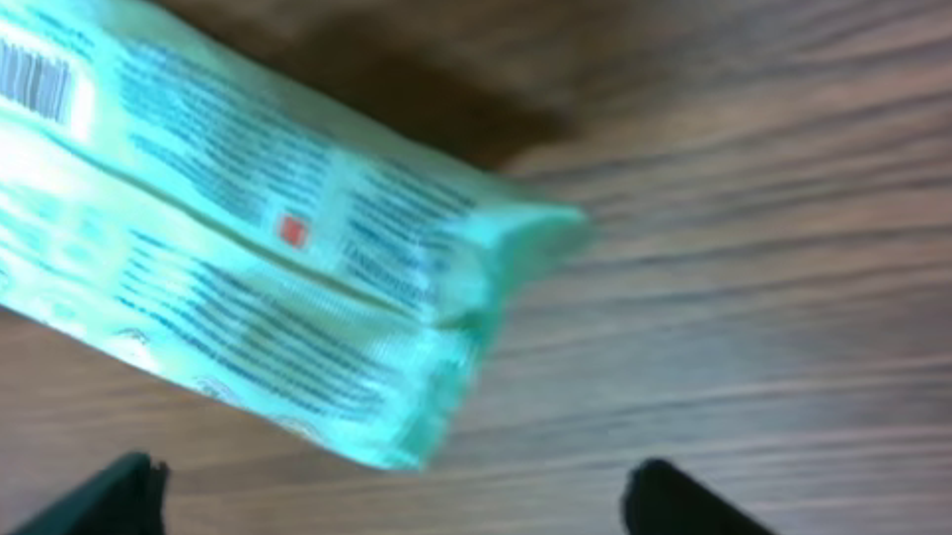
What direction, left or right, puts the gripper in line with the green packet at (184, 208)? left
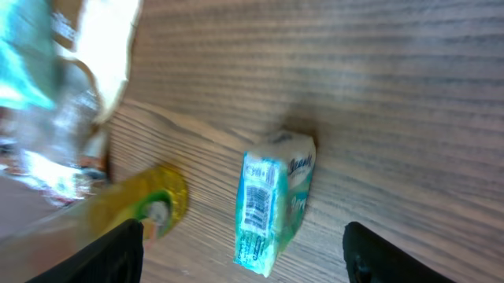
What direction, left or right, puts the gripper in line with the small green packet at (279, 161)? right
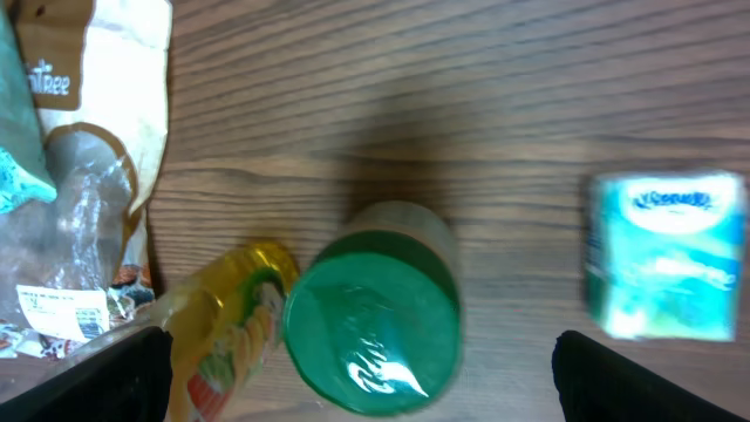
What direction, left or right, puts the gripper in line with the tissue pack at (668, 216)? right
